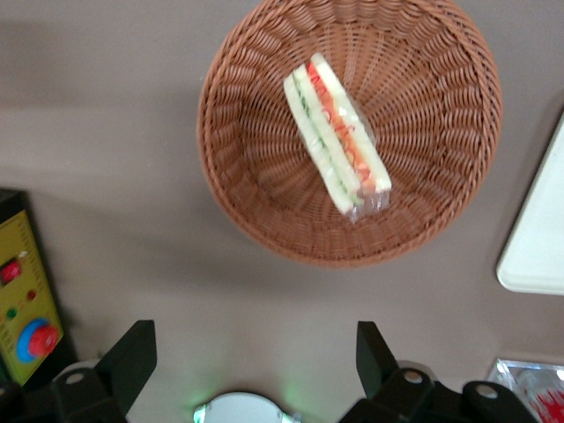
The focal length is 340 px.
depth order the spot at (313,180) vs the spot at (462,114) - farther	The spot at (313,180).
the spot at (465,302) to the spot at (83,80) straight line	0.568 metres.
range to the spot at (426,342)	0.530 metres.
the spot at (431,252) to the spot at (149,54) straight line	0.414 metres.
